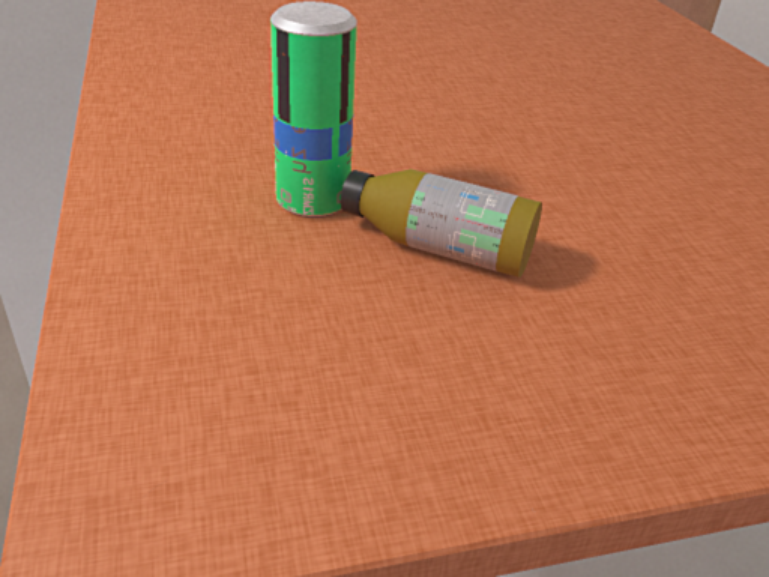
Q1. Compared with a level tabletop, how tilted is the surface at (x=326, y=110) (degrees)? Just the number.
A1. 90

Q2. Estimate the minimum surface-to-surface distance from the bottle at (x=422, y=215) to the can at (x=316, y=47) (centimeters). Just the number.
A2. 0.8

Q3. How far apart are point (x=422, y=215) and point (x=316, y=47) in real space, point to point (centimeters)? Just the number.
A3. 11.9

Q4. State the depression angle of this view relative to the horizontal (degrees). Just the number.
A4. 37

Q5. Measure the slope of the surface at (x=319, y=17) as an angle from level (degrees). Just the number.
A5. 0

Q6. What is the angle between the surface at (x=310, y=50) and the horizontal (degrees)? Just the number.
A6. 90

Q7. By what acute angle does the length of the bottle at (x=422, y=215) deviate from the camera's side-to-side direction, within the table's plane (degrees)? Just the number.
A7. 23

